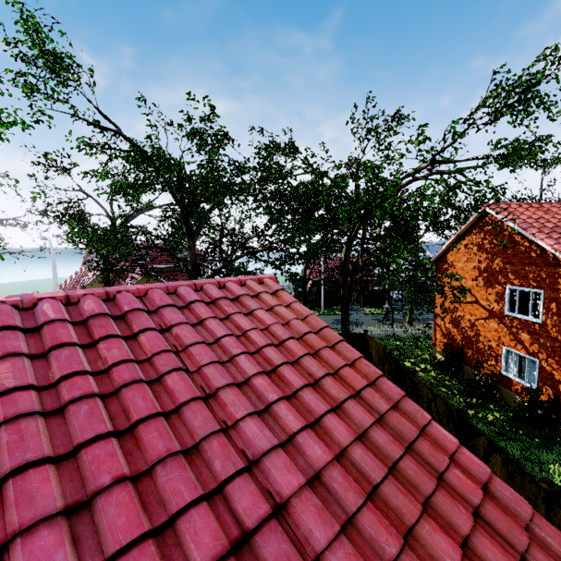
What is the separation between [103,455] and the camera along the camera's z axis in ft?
8.87

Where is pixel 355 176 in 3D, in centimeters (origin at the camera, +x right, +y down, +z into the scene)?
(398, -550, 1588)

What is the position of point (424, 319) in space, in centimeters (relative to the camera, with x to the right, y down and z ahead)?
(1680, 458, 3459)

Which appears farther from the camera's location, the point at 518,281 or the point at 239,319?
the point at 518,281

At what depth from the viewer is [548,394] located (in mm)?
12083

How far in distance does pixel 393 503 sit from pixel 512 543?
160 centimetres

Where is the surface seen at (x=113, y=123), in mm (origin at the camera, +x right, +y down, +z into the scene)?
(-7618, -7128, 13479)

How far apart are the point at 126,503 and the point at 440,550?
10.6 feet

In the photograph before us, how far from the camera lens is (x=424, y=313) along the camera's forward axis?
37.9 meters

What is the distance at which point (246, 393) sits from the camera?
13.3ft

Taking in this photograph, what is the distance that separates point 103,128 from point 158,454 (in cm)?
1477

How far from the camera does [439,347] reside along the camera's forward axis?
20.5 m

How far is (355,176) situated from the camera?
1589 centimetres

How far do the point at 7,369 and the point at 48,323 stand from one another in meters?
0.83

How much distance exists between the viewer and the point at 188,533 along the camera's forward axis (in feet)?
8.10

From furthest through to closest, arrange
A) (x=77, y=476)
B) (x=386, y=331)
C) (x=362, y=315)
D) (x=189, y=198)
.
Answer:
(x=362, y=315)
(x=386, y=331)
(x=189, y=198)
(x=77, y=476)

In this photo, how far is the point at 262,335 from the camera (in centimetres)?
512

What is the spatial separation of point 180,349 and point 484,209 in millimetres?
17185

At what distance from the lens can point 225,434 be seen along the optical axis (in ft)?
11.2

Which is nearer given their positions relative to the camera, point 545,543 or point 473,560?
point 473,560

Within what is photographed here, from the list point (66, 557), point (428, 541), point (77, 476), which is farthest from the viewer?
point (428, 541)

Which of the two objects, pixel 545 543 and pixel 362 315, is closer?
pixel 545 543

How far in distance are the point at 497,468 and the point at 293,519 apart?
8.01m
